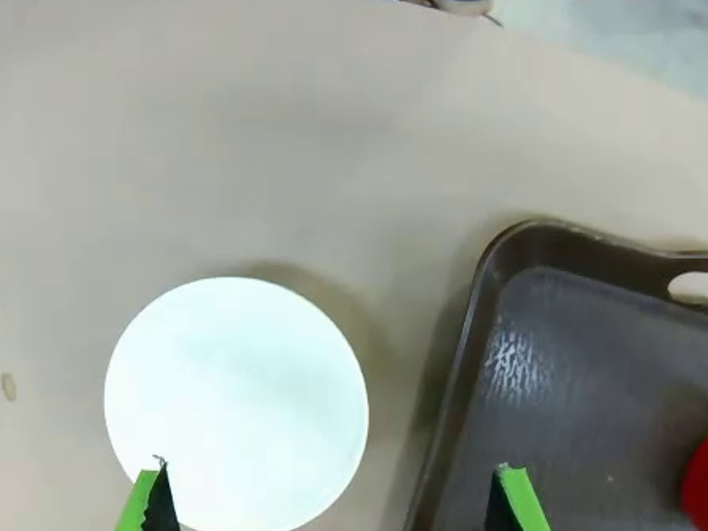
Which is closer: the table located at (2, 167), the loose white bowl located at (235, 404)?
The loose white bowl
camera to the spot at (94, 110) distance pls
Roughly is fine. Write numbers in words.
Twenty-seven centimetres
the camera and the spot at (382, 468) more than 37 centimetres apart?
Nope
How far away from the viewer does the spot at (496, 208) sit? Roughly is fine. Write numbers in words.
Twenty-seven centimetres
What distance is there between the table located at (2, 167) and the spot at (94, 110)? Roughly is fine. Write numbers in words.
Six centimetres
